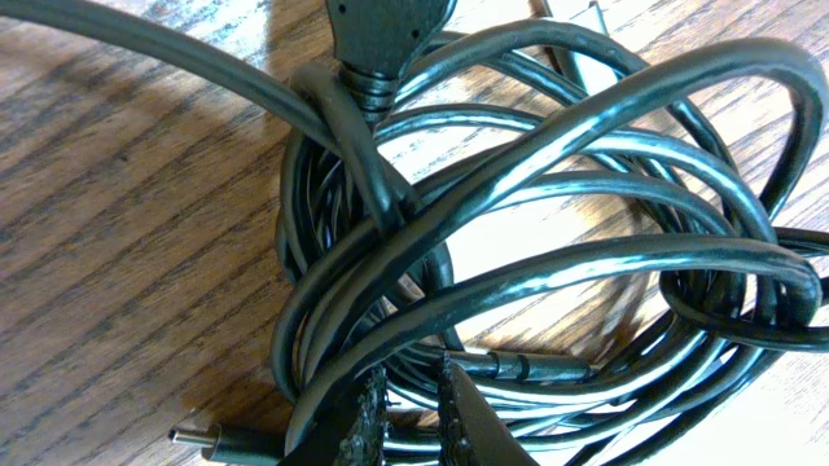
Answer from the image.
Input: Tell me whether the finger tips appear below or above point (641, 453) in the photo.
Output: above
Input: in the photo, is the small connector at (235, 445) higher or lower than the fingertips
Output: lower
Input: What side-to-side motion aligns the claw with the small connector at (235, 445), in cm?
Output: 3.7cm to the left
